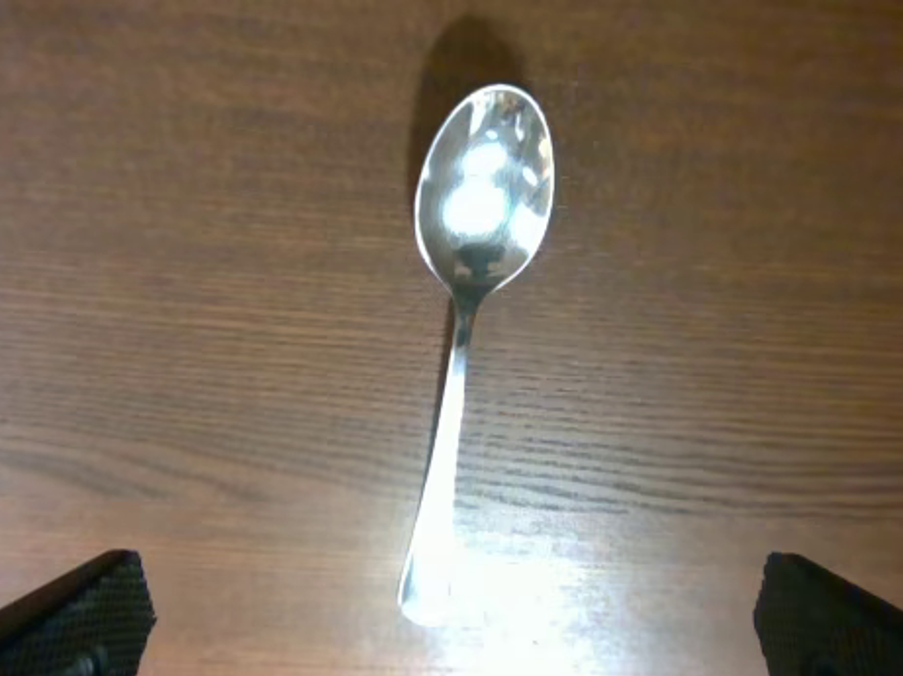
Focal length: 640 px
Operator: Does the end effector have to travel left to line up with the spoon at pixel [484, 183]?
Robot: Nope
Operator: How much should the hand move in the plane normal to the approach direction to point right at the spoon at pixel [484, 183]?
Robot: 1.0 cm to the right, 3.9 cm up
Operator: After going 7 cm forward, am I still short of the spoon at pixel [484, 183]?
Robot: Yep
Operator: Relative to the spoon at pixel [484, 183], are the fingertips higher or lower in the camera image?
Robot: Lower
